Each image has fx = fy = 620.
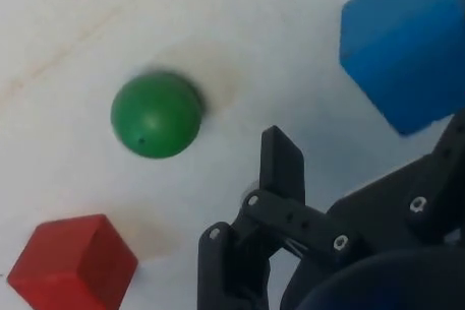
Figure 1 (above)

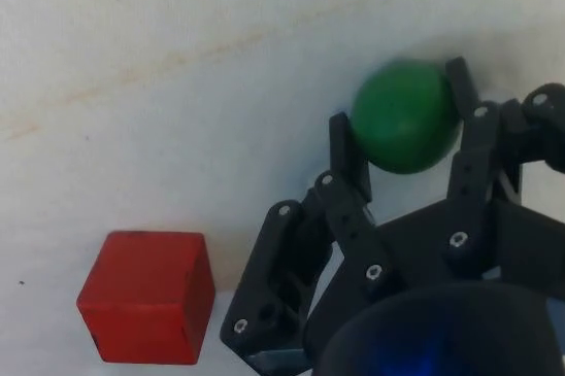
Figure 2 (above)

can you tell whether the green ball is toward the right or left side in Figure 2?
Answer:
Right
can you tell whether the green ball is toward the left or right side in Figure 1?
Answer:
Left
